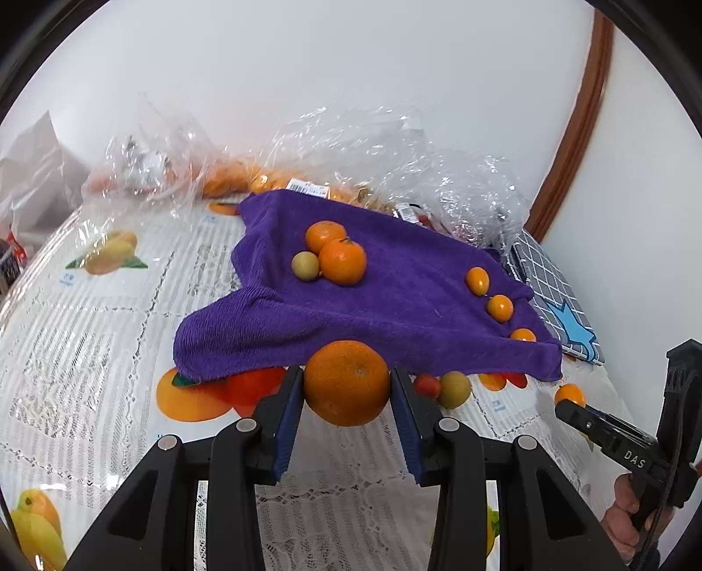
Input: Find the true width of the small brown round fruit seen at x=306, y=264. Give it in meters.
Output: 0.023 meters
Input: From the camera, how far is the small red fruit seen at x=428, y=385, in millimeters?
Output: 169 millimeters
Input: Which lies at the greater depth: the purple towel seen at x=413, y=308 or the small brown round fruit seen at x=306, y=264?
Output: the purple towel
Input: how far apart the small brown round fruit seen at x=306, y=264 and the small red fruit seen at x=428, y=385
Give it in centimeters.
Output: 13.4 centimeters
